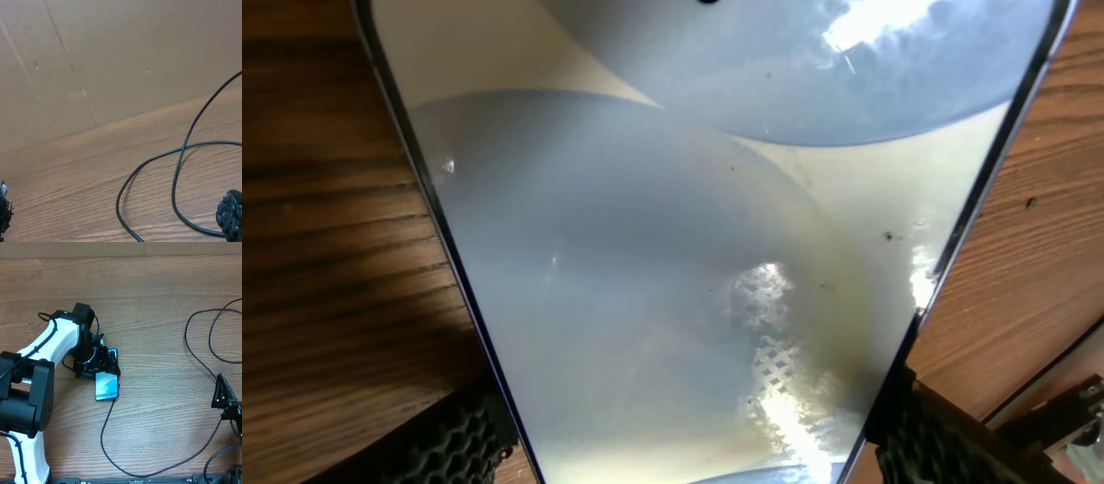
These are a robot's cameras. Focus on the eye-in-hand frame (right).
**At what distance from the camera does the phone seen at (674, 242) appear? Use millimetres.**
77 mm

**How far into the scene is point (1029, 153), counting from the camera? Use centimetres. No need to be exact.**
13 cm

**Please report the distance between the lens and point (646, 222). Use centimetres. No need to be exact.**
7 cm

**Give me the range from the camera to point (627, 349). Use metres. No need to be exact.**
0.09 m

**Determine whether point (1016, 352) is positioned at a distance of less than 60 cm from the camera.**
yes

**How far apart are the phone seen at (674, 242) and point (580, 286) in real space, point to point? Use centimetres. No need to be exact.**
2 cm

